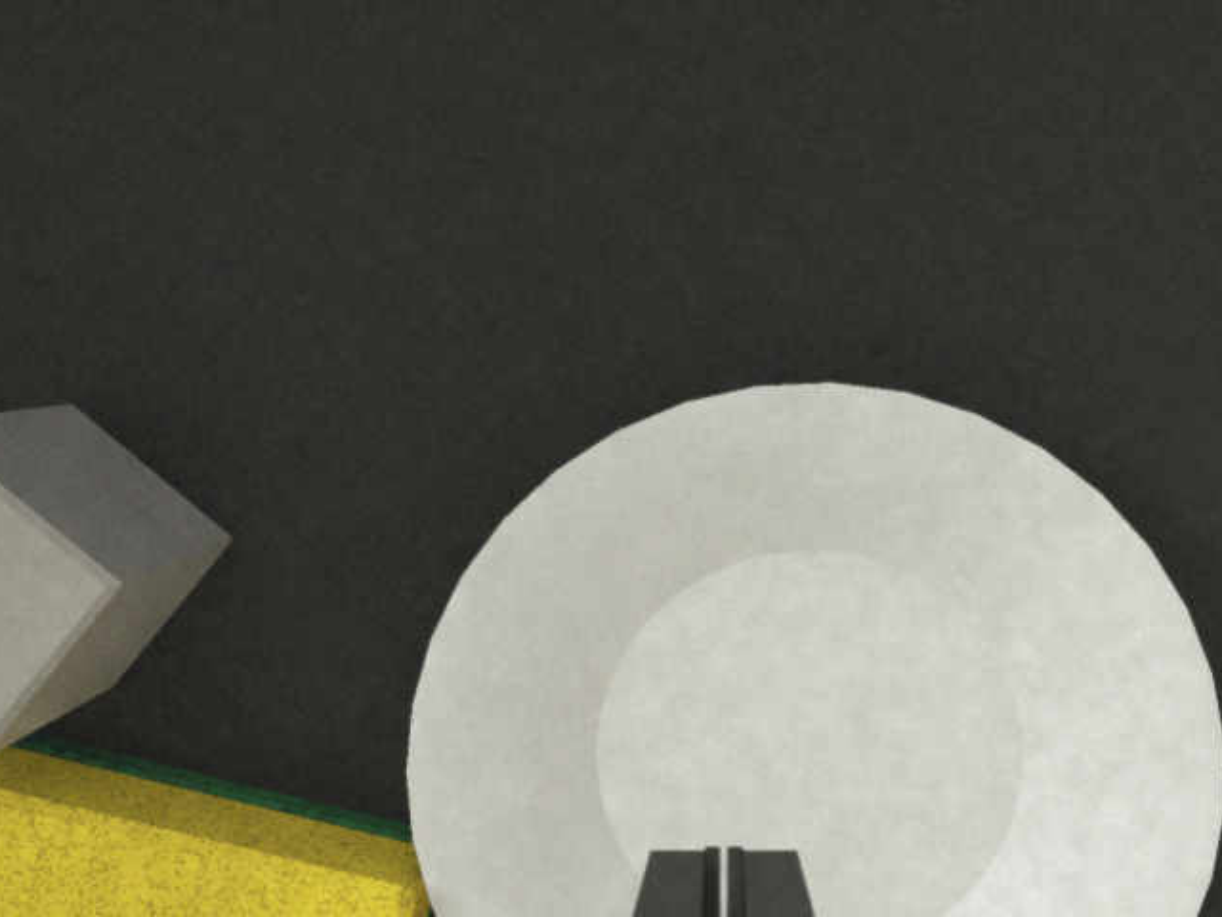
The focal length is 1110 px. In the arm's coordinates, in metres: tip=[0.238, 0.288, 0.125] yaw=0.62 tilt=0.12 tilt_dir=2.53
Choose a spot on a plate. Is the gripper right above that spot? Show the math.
Plate: pixel (818, 675)
Going straight down, the gripper lands at: (739, 684)
Error right in the image ≈ 0.015 m
Error up in the image ≈ 0.003 m
Image right, in the arm's axes = (cos(yaw), sin(yaw)) = (cos(0.62), sin(0.62)) = (0.814, 0.581)
Image up, in the arm's axes = (-sin(yaw), cos(yaw)) = (-0.581, 0.814)
Move = error right × image right + error up × image up = 0.015 × (0.814, 0.581) + 0.003 × (-0.581, 0.814) = (0.010, 0.011) m
New position = tip + move = (0.238, 0.288) + (0.010, 0.011) = (0.248, 0.299) m
Distance to move = √(0.010² + 0.011²) = 0.015 m
Lined up (within 0.02 m)? 0.015 < 0.02, so yes
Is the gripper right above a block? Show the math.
Block: pixel (44, 568)
Going straight down, the gripper lands at: (739, 684)
Error right in the image ≈ -0.112 m
Error up in the image ≈ 0.031 m
Image right, in the arm's axes = (cos(yaw), sin(yaw)) = (cos(0.62), sin(0.62)) = (0.814, 0.581)
Image up, in the arm's axes = (-sin(yaw), cos(yaw)) = (-0.581, 0.814)
Move = error right × image right + error up × image up = -0.112 × (0.814, 0.581) + 0.031 × (-0.581, 0.814) = (-0.109, -0.040) m
New position = tip + move = (0.238, 0.288) + (-0.109, -0.040) = (0.129, 0.248) m
Distance to move = √((-0.109)² + (-0.040)²) = 0.116 m
Lined up (within 0.02 m)? 0.116 ≥ 0.02, so no
